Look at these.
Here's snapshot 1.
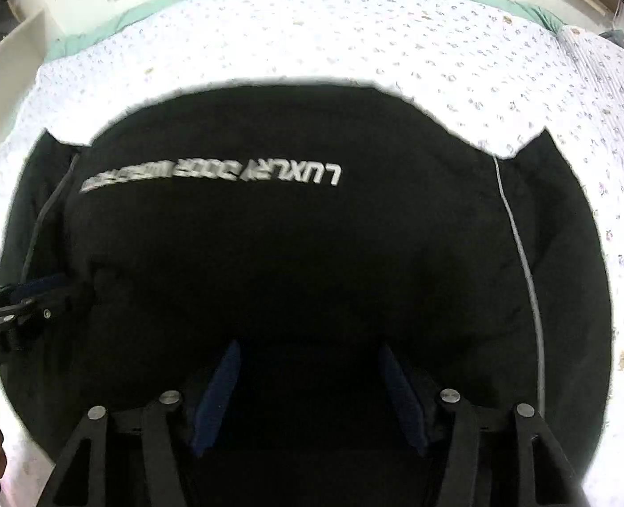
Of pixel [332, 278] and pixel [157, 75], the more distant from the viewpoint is pixel [157, 75].
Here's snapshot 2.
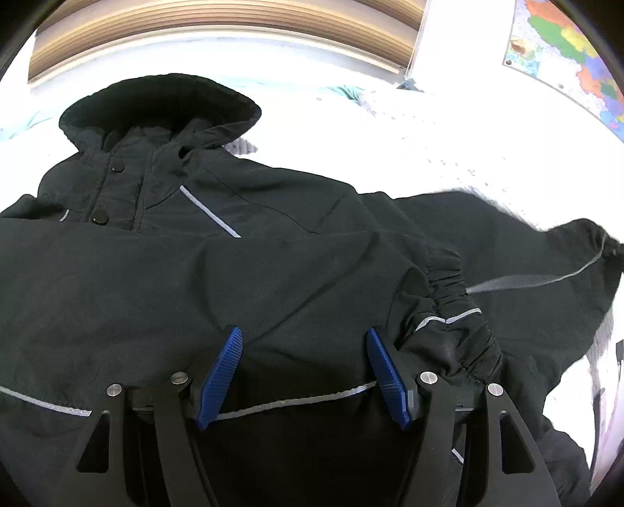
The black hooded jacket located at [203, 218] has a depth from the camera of 16.2cm.
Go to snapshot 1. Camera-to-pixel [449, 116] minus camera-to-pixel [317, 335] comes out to 10.4cm.
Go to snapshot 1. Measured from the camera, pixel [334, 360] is 11.2cm away.
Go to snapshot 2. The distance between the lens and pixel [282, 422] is 9.4cm.
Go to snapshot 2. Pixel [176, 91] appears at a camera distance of 21.5cm.
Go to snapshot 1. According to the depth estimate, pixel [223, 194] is 12.5cm from the camera.
